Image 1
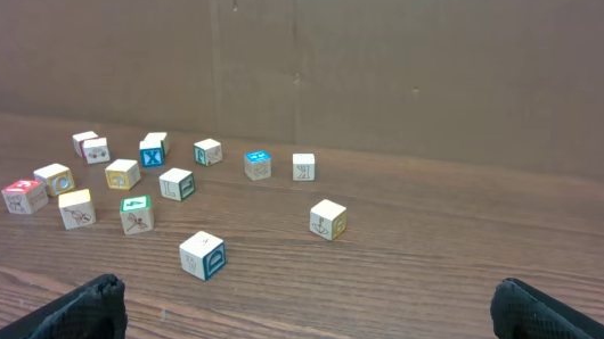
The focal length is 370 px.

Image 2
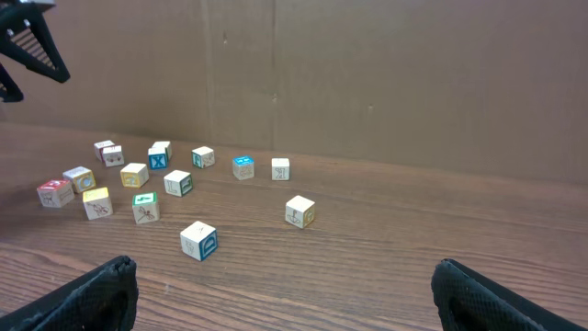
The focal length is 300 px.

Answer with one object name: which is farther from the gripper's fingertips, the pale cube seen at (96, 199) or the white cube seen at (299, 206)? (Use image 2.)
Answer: The pale cube.
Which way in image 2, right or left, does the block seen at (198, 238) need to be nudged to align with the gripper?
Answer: Right.
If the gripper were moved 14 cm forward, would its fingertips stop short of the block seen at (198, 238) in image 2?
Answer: Yes.
